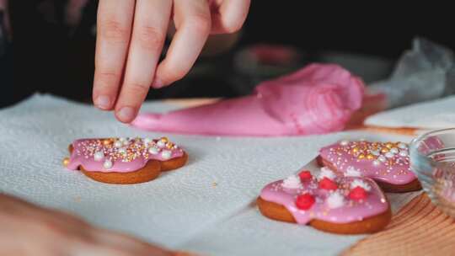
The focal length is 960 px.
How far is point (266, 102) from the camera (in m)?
0.67
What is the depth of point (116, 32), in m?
0.56
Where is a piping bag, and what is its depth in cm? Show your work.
Position in the image: (271, 108)
Edges: (133, 126), (362, 93)
Size in pixels = sqrt((362 - 133)^2 + (126 - 93)^2) = 231 px
True size ≈ 16.0 cm
Distance = focal length * true size / size in pixels = 960 * 16.0 / 231 = 66.5 cm
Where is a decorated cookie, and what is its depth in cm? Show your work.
Position in the image: (328, 203)
Edges: (260, 194), (390, 211)
Size in pixels = sqrt((390 - 260)^2 + (211 - 194)^2) = 131 px
True size ≈ 6.8 cm
Distance = focal length * true size / size in pixels = 960 * 6.8 / 131 = 49.8 cm
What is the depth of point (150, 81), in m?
0.57
